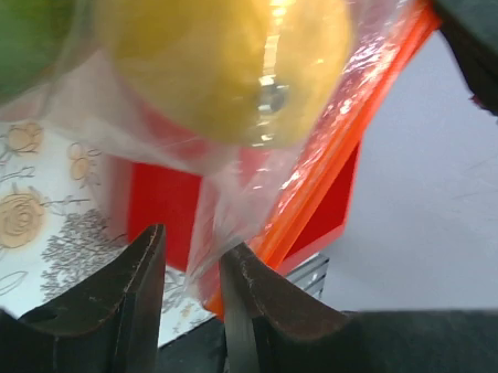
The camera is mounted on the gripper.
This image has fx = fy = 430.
What left-right shift would put the TCP in line with the food at pixel [223, 17]? Measure in centimeters.
Answer: right 0.7 cm
At what distance from the camera does the food at pixel [223, 17] appear? Measure in centimeters.
Answer: 9.1 cm
